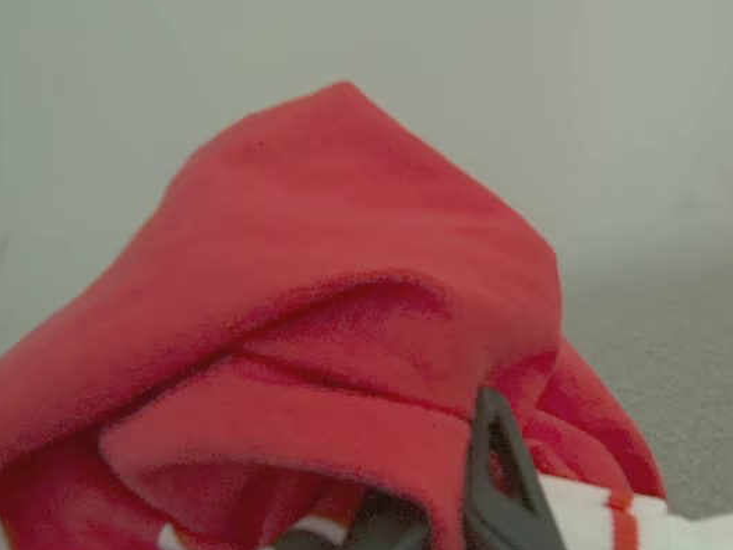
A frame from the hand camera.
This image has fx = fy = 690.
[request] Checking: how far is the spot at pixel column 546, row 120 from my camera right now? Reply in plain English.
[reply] Maybe 0.607 m.
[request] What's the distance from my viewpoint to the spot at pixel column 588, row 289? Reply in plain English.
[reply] About 0.735 m from the camera.
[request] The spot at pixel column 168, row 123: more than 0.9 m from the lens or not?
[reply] No.
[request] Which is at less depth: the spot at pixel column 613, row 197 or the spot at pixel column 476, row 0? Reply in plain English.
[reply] Closer: the spot at pixel column 476, row 0
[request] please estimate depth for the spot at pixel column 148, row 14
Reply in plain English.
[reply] 0.428 m or so.
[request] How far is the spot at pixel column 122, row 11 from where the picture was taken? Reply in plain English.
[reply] 0.421 m or so.
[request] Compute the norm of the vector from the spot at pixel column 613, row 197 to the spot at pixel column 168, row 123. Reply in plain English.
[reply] I'd say 0.443 m.
